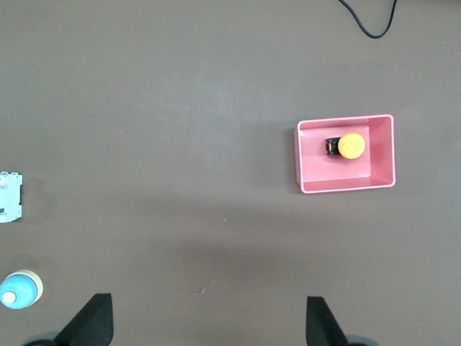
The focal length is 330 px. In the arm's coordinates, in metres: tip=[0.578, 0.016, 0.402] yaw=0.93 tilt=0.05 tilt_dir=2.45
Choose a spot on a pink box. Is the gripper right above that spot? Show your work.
Pink box: at (322, 173)
Going straight down, the gripper lands at: (225, 202)
Gap right in the picture ~ 0.166 m
Gap up in the picture ~ 0.047 m
Picture right, in the arm's axes = (cos(yaw), sin(yaw)) = (cos(0.93), sin(0.93)) = (0.598, 0.802)
Picture up, in the arm's axes = (-sin(yaw), cos(yaw)) = (-0.802, 0.598)
Move = gap right * picture right + gap up * picture up = 0.166 * (0.598, 0.802) + 0.047 * (-0.802, 0.598) = (0.062, 0.161) m
Target = tip + move = (0.578, 0.016) + (0.062, 0.161) = (0.640, 0.177) m
Length of the move = sqrt(0.062**2 + 0.161**2) = 0.173 m
Lined up (within 0.02 m)? 0.173 >= 0.02, so no
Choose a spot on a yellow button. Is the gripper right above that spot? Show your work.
Yellow button: at (353, 142)
Going straight down, the gripper lands at: (225, 202)
Gap right in the picture ~ 0.188 m
Gap up in the picture ~ 0.095 m
Picture right, in the arm's axes = (cos(yaw), sin(yaw)) = (cos(0.93), sin(0.93)) = (0.598, 0.802)
Picture up, in the arm's axes = (-sin(yaw), cos(yaw)) = (-0.802, 0.598)
Move = gap right * picture right + gap up * picture up = 0.188 * (0.598, 0.802) + 0.095 * (-0.802, 0.598) = (0.036, 0.208) m
Target = tip + move = (0.578, 0.016) + (0.036, 0.208) = (0.614, 0.224) m
Length of the move = sqrt(0.036**2 + 0.208**2) = 0.211 m
Lined up (within 0.02 m)? 0.211 >= 0.02, so no
